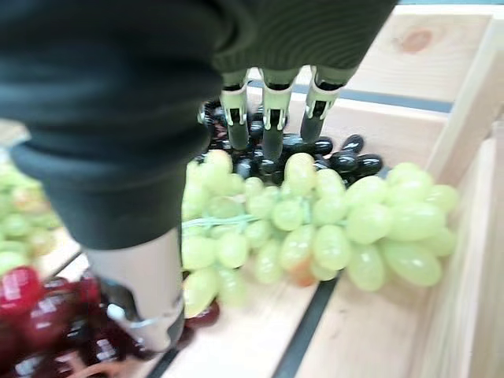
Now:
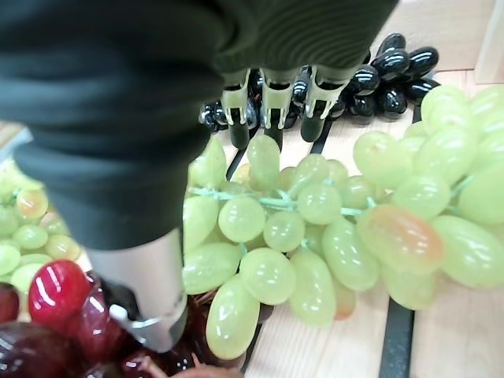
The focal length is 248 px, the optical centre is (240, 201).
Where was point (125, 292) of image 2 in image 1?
on the gripper
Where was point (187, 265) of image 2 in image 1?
hidden
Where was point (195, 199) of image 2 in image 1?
hidden
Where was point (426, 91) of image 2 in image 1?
hidden
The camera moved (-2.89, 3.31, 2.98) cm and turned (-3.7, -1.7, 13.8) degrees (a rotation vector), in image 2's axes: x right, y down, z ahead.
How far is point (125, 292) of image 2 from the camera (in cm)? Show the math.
In image 1: it moves with the camera, so can't triangulate
Depth: about 7.1 cm
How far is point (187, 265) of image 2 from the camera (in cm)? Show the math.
In image 1: hidden, so can't triangulate
Depth: about 12.4 cm
